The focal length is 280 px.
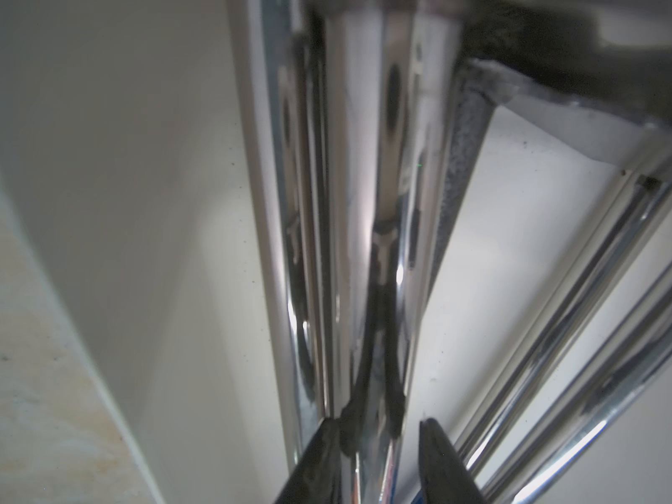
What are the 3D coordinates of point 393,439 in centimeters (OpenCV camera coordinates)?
(2.0, 6.0, 9.4)

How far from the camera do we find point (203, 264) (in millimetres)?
150

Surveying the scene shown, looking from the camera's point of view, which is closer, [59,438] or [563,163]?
[563,163]

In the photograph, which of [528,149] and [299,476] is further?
[528,149]

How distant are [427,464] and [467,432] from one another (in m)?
0.171

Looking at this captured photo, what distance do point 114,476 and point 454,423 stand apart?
243 millimetres

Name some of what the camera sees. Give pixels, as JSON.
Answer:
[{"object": "blurred chrome shaft", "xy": [365, 175]}]

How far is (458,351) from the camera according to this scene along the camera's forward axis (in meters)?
0.170

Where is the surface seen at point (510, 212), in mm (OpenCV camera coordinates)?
(89, -19, 134)

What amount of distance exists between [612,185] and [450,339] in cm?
11.6

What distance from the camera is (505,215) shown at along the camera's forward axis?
134 millimetres

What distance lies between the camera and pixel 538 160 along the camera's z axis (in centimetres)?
12.5

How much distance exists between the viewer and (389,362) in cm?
8.4

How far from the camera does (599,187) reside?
0.132 m

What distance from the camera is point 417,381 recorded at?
17.9cm

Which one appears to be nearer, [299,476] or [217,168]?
[299,476]

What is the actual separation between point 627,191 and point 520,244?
0.197ft

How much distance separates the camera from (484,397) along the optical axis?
0.191 metres
